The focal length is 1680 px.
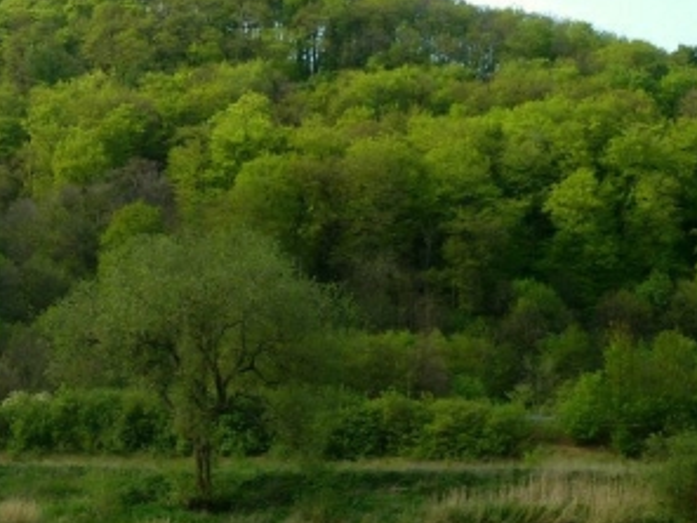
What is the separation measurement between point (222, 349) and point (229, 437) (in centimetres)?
302

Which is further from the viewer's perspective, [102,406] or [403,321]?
[403,321]

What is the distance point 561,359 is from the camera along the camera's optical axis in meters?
68.9

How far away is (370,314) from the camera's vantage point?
7664 cm

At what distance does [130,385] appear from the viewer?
44.1 meters

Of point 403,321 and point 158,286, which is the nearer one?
point 158,286

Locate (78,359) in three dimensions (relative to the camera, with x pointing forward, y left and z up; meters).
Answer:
(43.13, 6.94, -2.52)

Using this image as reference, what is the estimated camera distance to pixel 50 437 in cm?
4854

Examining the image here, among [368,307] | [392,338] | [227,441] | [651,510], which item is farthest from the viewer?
[368,307]

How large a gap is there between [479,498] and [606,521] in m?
3.46

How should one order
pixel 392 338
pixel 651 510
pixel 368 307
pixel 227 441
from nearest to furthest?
pixel 651 510 < pixel 227 441 < pixel 392 338 < pixel 368 307

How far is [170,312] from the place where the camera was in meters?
41.5

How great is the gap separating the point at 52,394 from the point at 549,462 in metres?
16.9

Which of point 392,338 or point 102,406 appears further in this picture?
point 392,338

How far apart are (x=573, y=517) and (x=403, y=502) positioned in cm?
450

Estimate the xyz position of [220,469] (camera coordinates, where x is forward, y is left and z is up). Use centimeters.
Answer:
(4303, 329, -534)

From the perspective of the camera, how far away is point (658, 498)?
1425 inches

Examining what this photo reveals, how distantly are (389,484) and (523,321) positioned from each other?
37.0 m

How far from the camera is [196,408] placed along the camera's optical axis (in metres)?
41.4

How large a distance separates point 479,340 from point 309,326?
94.2 feet

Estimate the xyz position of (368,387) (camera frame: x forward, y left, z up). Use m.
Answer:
(56.09, -0.66, -4.19)

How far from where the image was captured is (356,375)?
52.9 m

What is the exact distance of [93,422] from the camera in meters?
48.1
